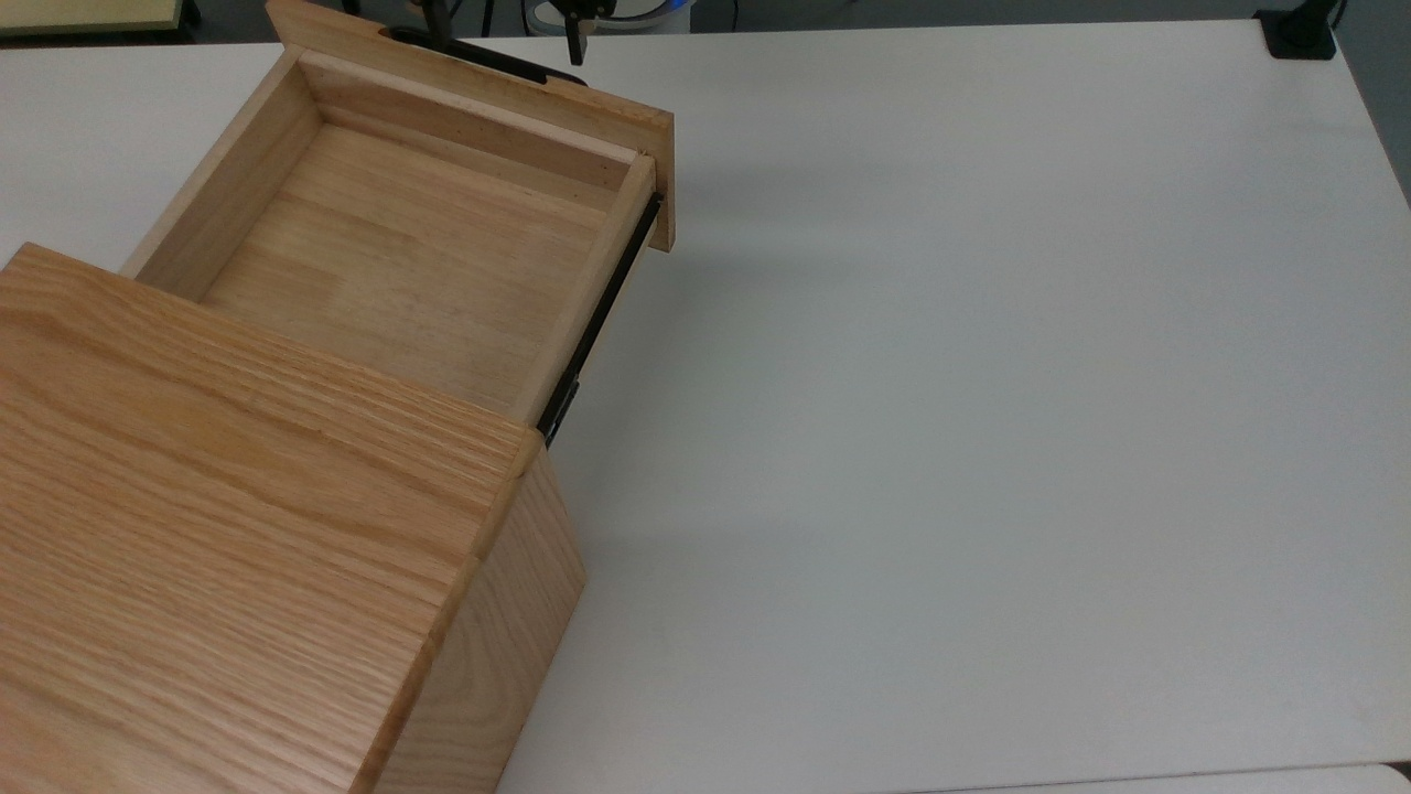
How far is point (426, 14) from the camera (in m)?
0.632
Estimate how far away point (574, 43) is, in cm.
63.6
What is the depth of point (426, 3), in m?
0.622
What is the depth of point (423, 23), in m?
0.644
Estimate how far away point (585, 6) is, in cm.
61.2
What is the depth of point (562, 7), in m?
0.609
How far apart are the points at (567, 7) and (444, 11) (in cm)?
9.6
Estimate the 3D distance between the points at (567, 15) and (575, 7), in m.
0.008
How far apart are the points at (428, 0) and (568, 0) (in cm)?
9.2
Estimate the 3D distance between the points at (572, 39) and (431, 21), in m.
0.093
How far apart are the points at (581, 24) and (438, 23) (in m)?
0.096
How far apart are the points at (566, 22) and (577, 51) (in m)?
0.025
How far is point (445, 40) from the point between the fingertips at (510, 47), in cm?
4.3
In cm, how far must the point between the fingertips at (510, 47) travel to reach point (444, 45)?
4.4
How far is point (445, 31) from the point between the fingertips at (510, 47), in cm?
4.4
